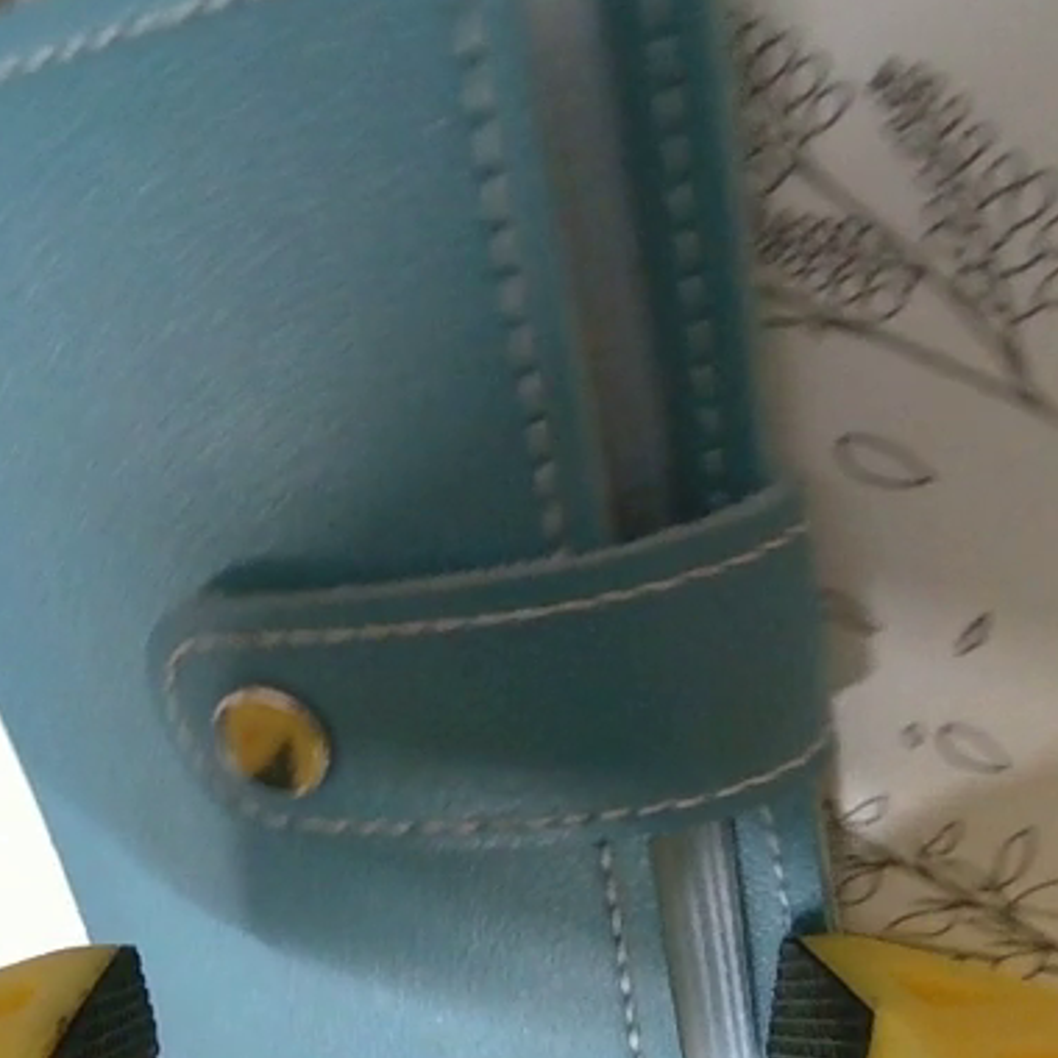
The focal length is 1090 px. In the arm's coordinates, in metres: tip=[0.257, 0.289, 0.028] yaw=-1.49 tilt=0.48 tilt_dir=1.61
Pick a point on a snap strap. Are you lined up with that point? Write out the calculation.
Snap strap: at (630, 686)
Spot straight below the gripper: (464, 989)
Error right in the picture ≈ 0.014 m
Error up in the picture ≈ 0.035 m
Picture right, in the arm's axes = (cos(yaw), sin(yaw)) = (cos(-1.49), sin(-1.49)) = (0.081, -0.997)
Picture up, in the arm's axes = (-sin(yaw), cos(yaw)) = (0.997, 0.081)
Move = error right · picture right + error up · picture up = 0.014 · (0.081, -0.997) + 0.035 · (0.997, 0.081) = (0.036, -0.011) m
Target = tip + move = (0.257, 0.289) + (0.036, -0.011) = (0.293, 0.278) m
Length of the move = √(0.036² + (-0.011)²) = 0.038 m
Lined up (within 0.02 m)? 0.038 ≥ 0.02, so no
